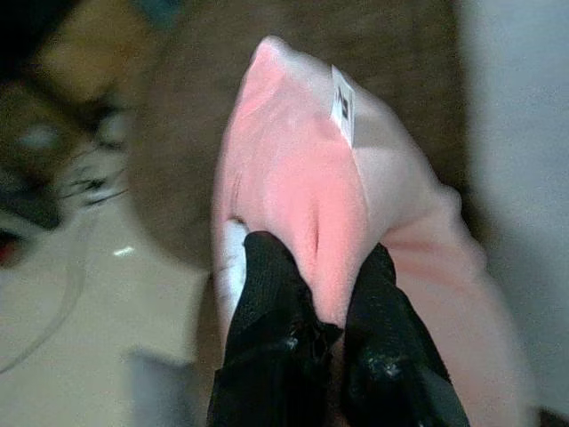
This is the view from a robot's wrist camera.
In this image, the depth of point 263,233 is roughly 0.085 m.
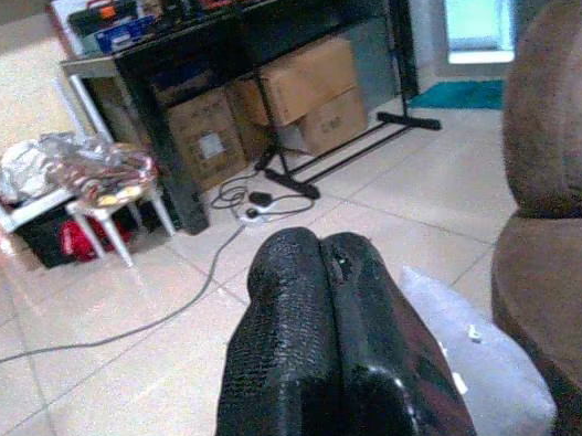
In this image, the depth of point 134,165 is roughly 1.547 m.
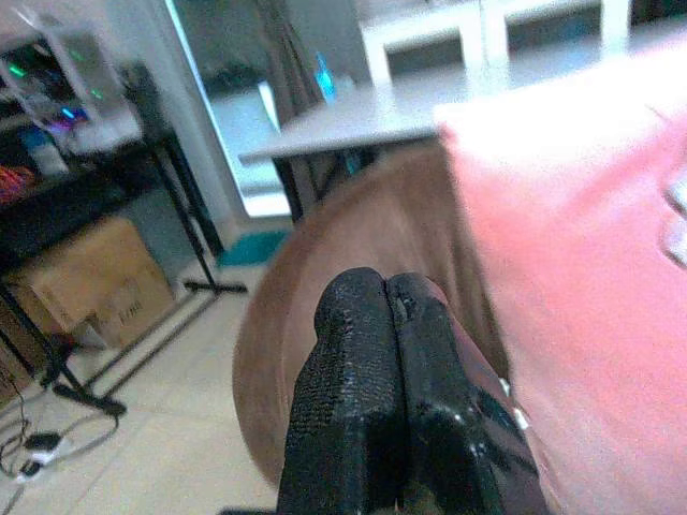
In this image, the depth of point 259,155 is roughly 0.933 m.
